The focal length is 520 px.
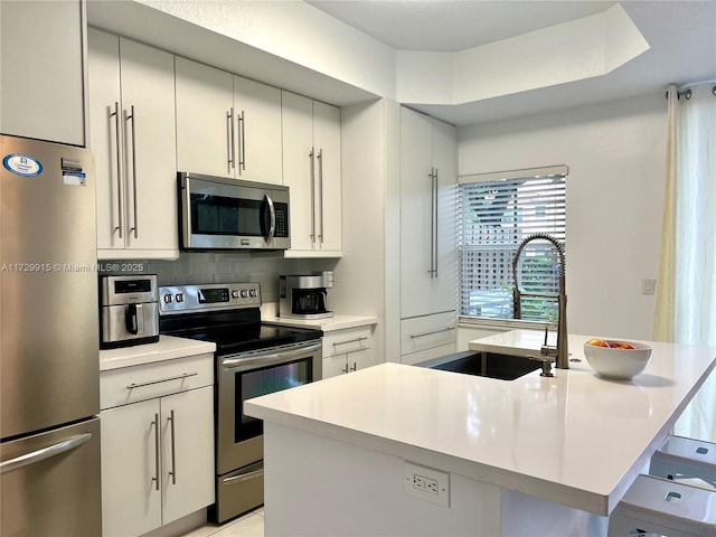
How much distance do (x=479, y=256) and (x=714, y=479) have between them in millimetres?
2573

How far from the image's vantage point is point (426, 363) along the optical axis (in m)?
2.17

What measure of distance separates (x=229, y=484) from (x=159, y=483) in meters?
0.38

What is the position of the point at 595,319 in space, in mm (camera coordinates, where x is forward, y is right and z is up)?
(3668, 1676, -359)

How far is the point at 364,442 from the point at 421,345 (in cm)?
265

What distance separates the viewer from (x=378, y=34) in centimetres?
329

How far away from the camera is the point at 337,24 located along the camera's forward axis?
10.1 ft

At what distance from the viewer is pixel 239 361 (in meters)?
2.58

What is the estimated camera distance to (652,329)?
10.7 ft

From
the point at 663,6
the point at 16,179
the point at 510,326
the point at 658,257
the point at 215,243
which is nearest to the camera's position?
the point at 16,179

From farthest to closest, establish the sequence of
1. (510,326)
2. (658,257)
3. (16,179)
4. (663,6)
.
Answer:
(510,326) → (658,257) → (663,6) → (16,179)

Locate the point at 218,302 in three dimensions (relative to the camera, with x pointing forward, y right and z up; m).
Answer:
(3.13, -0.84, -0.21)

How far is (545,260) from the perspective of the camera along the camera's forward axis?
390 cm

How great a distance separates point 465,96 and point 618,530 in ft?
9.42

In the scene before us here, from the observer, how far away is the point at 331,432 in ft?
4.15

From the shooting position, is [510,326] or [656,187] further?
[510,326]

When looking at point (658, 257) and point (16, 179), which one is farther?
point (658, 257)

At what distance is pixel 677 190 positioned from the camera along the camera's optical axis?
319 centimetres

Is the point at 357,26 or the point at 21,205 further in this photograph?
the point at 357,26

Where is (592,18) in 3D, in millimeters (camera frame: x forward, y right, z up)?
(3047, 1372, 1464)

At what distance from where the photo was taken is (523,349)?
7.43 feet

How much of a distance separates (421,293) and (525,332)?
1179 mm

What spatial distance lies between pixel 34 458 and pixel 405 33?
117 inches
